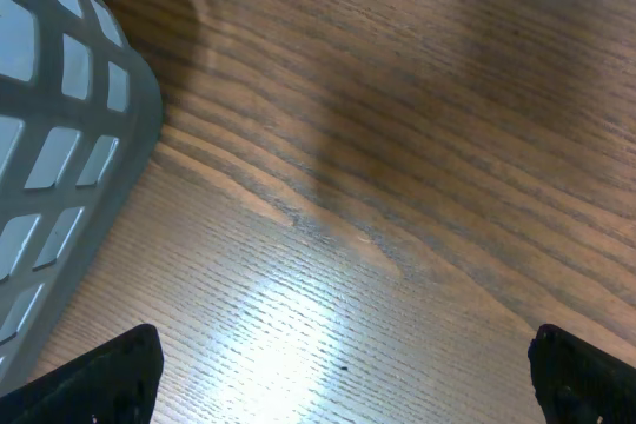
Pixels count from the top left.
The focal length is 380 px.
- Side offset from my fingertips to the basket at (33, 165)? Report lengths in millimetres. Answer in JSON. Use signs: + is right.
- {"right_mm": -91}
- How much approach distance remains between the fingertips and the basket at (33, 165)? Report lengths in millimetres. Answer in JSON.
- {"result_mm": 36}
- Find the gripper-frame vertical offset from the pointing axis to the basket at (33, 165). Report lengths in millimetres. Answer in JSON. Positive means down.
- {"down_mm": -35}
